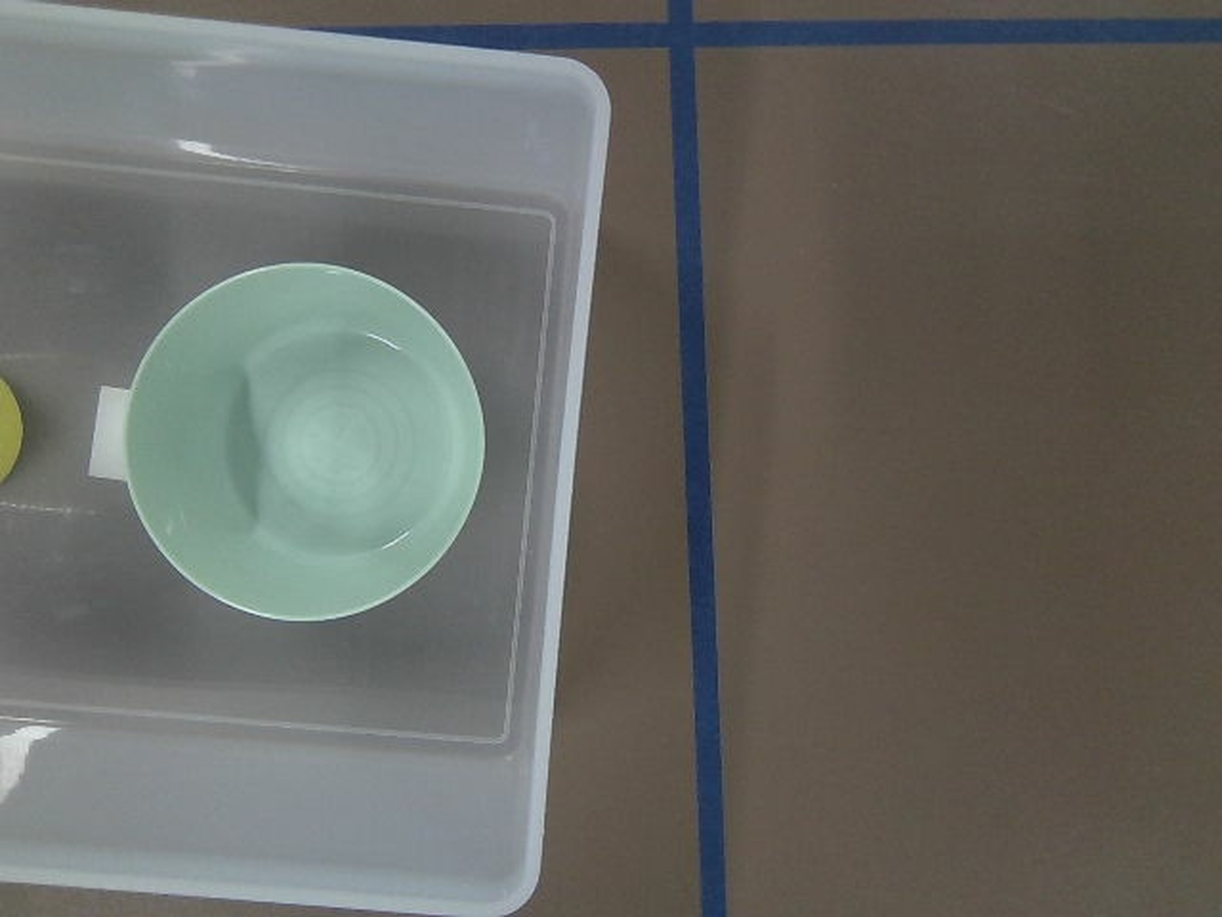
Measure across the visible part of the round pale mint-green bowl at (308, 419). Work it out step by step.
True span ≈ 12.0 cm
Opposite edges: (305, 264), (305, 619)
Span in pixels = 619 - 264 = 355 px
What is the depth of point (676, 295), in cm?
35.0
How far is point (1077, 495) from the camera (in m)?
0.36
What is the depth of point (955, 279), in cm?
35.5
